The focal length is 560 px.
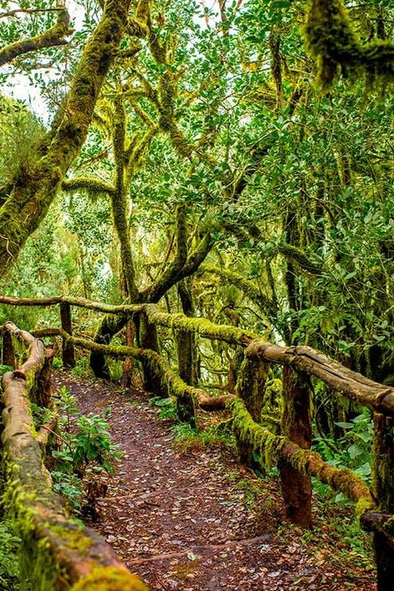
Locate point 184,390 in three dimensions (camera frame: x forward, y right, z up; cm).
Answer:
(899, -21, -154)

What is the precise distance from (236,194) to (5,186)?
3.64 m

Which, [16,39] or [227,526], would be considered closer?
[227,526]

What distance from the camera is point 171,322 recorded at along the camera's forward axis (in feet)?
32.7

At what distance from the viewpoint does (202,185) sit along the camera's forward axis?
8.43 metres

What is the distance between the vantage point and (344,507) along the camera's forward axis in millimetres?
6424

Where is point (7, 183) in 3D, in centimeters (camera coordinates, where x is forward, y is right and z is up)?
(694, -238, 140)

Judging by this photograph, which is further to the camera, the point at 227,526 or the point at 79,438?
the point at 79,438

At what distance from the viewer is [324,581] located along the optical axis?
4.60 metres

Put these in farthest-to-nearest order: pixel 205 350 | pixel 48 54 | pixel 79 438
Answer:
1. pixel 205 350
2. pixel 48 54
3. pixel 79 438

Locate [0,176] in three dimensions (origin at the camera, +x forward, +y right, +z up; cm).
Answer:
(739, -262, 158)

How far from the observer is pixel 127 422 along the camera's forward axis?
998cm

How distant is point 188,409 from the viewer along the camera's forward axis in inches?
360

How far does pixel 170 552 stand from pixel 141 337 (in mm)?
6560

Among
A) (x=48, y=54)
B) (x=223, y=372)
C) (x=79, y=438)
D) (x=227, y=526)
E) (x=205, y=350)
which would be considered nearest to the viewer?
(x=227, y=526)

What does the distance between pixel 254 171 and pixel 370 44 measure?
20.7 feet

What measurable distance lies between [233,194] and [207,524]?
4.81 m

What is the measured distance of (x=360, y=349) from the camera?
8.03 m

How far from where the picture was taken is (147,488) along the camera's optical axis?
7.10 metres

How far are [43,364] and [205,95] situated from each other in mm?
4971

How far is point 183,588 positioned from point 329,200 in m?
5.36

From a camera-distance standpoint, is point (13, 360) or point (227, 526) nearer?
point (227, 526)

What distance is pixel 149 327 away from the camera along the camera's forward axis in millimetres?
11599
